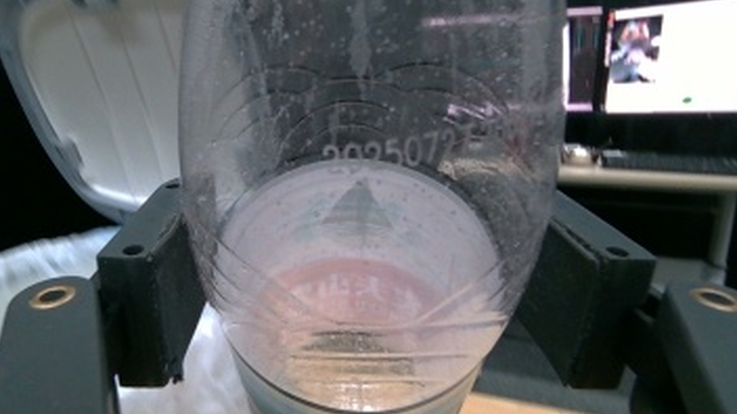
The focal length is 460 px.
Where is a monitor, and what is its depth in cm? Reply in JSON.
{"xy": [681, 55], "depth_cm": 133.5}
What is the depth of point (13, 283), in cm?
30.5
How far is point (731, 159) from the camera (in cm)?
127.6
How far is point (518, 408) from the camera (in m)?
0.50
